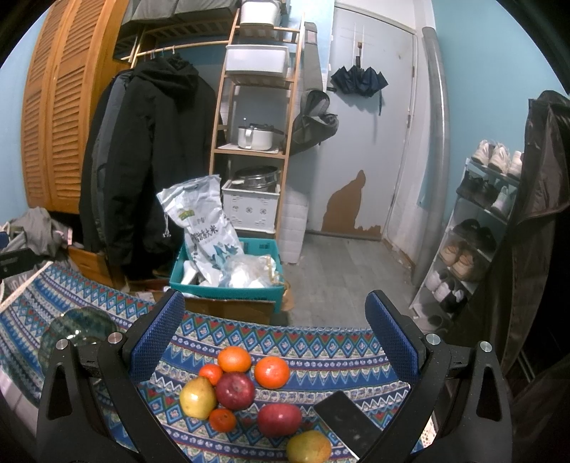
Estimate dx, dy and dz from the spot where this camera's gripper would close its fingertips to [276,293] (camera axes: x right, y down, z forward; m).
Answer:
(0.003, 0.152, 0.511)

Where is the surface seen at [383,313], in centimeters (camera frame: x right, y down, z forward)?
(4.8, 3.7, 8.5)

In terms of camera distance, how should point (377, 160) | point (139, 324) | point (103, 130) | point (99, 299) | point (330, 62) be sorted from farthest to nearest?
point (377, 160), point (330, 62), point (103, 130), point (99, 299), point (139, 324)

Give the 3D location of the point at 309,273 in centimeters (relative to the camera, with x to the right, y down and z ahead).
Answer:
(20.9, 26.4, 131.7)

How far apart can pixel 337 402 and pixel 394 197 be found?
5.697 feet

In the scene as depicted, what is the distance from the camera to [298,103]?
3.161 feet

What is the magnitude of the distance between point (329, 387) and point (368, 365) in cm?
10.5

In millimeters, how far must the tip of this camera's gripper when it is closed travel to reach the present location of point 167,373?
371

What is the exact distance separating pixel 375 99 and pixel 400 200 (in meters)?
0.842

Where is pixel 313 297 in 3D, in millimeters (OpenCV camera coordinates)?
(203, 360, 1125)

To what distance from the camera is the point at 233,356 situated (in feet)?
1.153

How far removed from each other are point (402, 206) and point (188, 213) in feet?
5.355

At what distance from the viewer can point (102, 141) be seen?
53.3 centimetres

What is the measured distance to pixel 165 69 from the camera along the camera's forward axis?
564 mm

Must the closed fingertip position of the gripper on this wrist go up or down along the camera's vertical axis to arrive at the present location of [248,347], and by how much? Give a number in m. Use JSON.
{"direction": "down", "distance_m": 0.214}

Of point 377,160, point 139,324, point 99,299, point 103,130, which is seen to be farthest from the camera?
point 377,160

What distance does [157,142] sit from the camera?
24.13 inches

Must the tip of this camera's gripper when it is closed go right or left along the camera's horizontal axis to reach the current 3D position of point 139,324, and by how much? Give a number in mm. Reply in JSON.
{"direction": "left", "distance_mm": 56}

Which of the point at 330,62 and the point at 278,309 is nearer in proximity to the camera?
the point at 278,309

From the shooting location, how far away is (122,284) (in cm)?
92.9

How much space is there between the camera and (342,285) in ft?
4.066

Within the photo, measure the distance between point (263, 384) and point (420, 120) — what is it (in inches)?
73.66

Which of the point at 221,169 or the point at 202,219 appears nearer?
the point at 202,219

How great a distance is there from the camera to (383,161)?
1542 mm

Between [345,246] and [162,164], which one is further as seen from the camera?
[345,246]

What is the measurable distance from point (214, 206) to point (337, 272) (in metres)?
0.943

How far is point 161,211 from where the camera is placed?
707 mm
